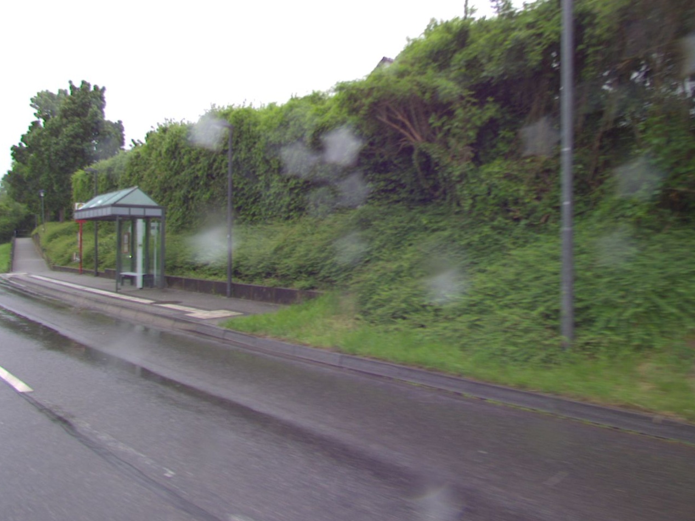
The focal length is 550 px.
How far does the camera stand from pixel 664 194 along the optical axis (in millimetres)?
7859

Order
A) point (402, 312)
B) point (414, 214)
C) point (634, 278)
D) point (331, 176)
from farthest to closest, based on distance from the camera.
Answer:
point (331, 176), point (414, 214), point (402, 312), point (634, 278)

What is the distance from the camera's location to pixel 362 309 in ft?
31.1

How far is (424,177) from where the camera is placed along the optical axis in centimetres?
1200

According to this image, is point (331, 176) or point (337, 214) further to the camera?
point (331, 176)

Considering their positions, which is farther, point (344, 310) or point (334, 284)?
point (334, 284)

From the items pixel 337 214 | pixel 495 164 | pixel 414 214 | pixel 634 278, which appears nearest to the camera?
pixel 634 278

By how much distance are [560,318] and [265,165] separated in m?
12.0

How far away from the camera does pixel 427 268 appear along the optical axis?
31.2 ft

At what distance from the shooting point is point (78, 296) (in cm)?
1596

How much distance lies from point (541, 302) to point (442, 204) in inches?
191

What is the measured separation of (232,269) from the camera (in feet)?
49.2

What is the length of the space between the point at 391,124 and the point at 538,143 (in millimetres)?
2820

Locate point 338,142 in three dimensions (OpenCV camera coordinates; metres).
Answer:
(-0.25, -2.96, 13.99)

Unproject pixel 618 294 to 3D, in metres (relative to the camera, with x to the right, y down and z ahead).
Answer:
(3.16, 0.38, 6.41)

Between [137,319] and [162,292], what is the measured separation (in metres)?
4.31

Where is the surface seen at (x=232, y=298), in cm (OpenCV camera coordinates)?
(-297, 94, 1423)

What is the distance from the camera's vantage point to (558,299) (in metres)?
6.61

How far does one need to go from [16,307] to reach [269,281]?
6.54 metres

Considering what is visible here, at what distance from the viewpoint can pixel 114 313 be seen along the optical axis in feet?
44.3

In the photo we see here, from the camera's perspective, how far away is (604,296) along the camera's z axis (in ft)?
21.2

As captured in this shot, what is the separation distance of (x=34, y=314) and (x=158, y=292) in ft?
14.4

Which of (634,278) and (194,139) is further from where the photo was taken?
(194,139)
